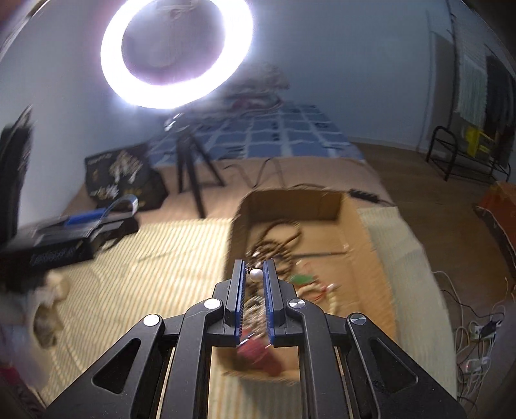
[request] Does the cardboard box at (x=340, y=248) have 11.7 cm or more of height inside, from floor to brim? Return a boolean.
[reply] false
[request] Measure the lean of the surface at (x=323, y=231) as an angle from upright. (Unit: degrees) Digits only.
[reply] 88
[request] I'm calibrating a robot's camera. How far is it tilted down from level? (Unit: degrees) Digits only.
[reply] 39
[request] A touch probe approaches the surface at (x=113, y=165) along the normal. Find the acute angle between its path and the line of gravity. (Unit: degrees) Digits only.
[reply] 67
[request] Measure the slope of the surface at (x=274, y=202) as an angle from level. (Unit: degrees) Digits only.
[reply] 84
